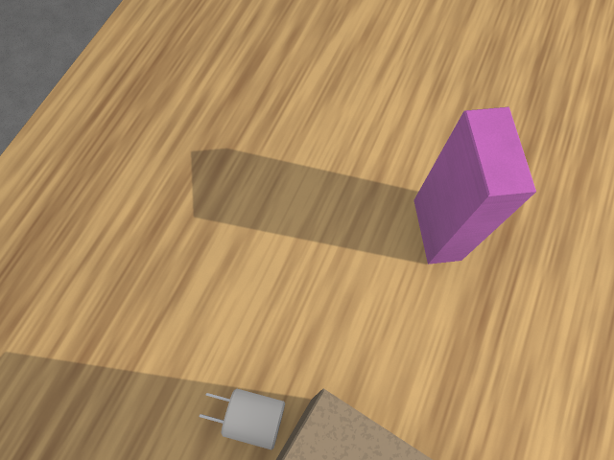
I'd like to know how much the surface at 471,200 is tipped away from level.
Approx. 90°.
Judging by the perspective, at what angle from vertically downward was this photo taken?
Approx. 21°.
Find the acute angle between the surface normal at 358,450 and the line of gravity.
Approx. 0°.
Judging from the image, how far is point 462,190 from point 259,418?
Approx. 17.7 centimeters.
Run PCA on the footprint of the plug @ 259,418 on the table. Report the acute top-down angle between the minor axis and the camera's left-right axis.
Approx. 80°.
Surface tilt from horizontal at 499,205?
Approx. 90°.
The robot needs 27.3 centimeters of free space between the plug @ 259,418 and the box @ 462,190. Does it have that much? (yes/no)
No.
